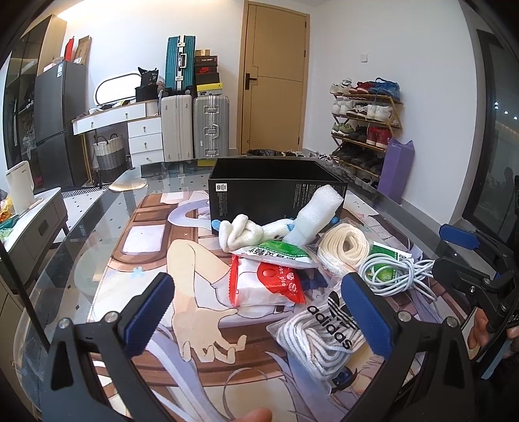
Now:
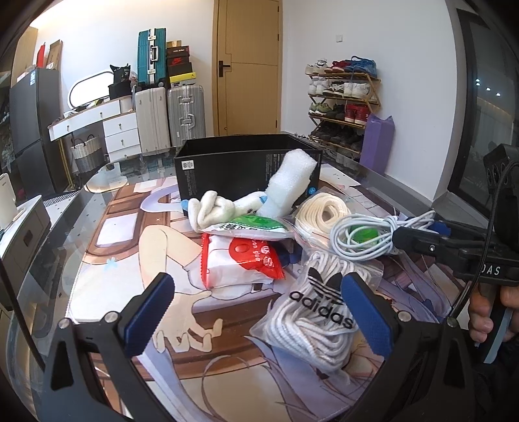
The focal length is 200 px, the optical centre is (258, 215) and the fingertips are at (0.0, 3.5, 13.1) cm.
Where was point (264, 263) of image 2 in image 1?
[289, 288]
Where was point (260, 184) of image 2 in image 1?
[287, 211]
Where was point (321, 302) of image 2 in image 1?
[331, 321]
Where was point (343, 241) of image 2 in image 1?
[368, 278]
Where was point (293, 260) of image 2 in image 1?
[313, 286]
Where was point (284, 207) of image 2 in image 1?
[309, 237]
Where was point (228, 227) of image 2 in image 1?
[257, 251]
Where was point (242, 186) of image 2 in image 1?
[270, 211]
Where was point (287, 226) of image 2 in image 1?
[310, 254]
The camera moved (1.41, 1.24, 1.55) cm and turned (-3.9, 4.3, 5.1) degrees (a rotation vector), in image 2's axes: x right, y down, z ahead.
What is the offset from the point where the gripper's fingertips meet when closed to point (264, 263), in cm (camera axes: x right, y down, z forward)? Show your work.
Same point in image 1: (289, 288)
Lens distortion: too large to triangulate
Depth ≈ 15.1 cm
Right of the camera = (x - centre x) × depth / focal length = (264 - 258) × 15.1 / 200 = 0.5 cm
Down from the camera = (y - centre y) × depth / focal length = (263 - 215) × 15.1 / 200 = 3.6 cm
From the fingertips = (right, down, depth) - fingertips = (0.5, 3.6, 15.1) - (0.0, 3.5, 13.1) = (0.5, 0.1, 2.0) cm
Would the fingertips close on that exact spot? no
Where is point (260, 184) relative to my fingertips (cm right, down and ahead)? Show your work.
Same point in image 1: (287, 211)
Lens distortion: small
With the camera's turn undone = (287, 211) rotated by (3.9, -4.3, -5.1) degrees = (271, 196)
Disparity in y = 196 - 184 = 12 px
Pixels from centre = 196 - 215 = -19 px
Depth = (focal length × move down - pixels from centre × move ahead) / disparity = (200 × 1.24 - (-19) × 1.55) / 12 = (248 - (-29.45)) / 12 = 277.45 / 12 = 23.1 cm
Right of the camera = (x - centre x) × depth / focal length = (260 - 258) × 23.1 / 200 = 0.2 cm
Down from the camera = (y - centre y) × depth / focal length = (184 - 215) × 23.1 / 200 = -3.6 cm
From the fingertips = (right, down, depth) - fingertips = (0.2, -3.6, 23.1) - (0.0, 3.5, 13.1) = (0.2, -7.1, 10.0) cm
Would the fingertips close on that exact spot? no
